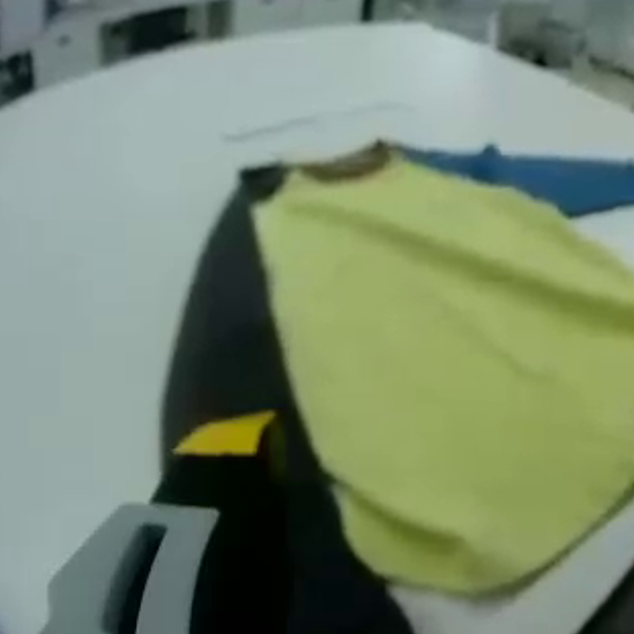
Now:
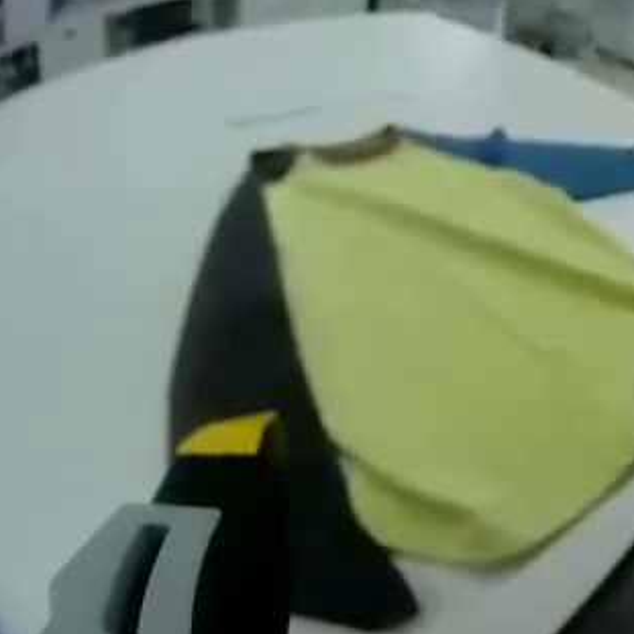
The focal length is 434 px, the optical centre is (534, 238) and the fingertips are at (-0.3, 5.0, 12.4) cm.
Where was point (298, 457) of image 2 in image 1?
[293, 477]
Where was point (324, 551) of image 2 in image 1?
[319, 576]
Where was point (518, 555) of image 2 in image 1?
[514, 583]
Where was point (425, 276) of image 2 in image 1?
[415, 297]
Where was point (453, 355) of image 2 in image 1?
[445, 379]
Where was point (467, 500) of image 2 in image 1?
[460, 528]
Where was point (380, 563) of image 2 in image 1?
[374, 592]
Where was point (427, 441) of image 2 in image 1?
[419, 469]
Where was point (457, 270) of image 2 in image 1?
[448, 291]
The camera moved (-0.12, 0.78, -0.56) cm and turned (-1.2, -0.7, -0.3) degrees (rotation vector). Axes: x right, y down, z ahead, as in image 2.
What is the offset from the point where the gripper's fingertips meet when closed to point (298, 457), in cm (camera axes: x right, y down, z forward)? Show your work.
Match in image 1: (293, 477)
Lens distortion: too large to triangulate
Estimated depth ~ 17.2 cm
Right of the camera ~ -11.7 cm
Down from the camera ~ 10.9 cm
Offset = (right, down, depth) - fingertips = (-11.7, 10.9, 17.2) - (-0.3, 5.0, 12.4) = (-11.4, 5.9, 4.8) cm
Would closing now pinch that exact spot? no
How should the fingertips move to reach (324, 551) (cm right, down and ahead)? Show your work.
Match in image 1: (319, 576)
Lens distortion: too large to triangulate
Estimated depth ~ 13.7 cm
Right of the camera ~ -9.3 cm
Down from the camera ~ 13.9 cm
Offset = (right, down, depth) - fingertips = (-9.3, 13.9, 13.7) - (-0.3, 5.0, 12.4) = (-9.0, 8.9, 1.3) cm
Would closing now pinch that exact spot? no
